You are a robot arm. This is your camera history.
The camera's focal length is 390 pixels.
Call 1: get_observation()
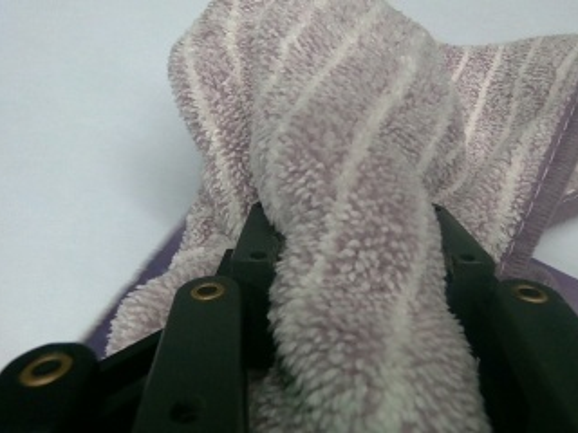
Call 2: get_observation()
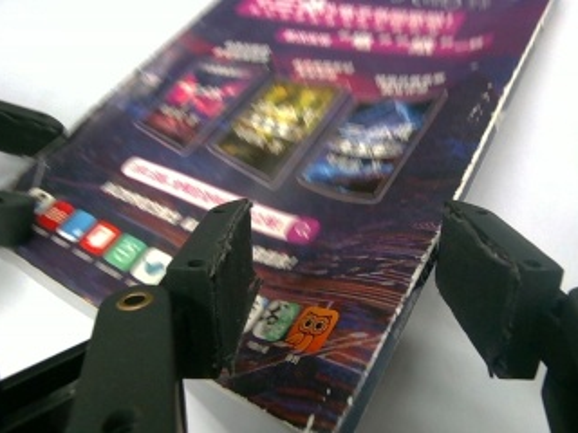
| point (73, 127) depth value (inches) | 9 |
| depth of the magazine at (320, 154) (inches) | 6 |
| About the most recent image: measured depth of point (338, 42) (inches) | 8 |
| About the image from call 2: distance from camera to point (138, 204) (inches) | 7 |
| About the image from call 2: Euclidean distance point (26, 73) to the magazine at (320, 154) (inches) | 9 |
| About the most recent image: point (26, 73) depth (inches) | 10 |
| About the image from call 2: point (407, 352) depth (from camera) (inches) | 5 |
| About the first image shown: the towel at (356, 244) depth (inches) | 3 |
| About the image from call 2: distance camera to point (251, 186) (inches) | 6 |
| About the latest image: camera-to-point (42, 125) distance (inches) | 8 |
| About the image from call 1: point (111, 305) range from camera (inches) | 5 |
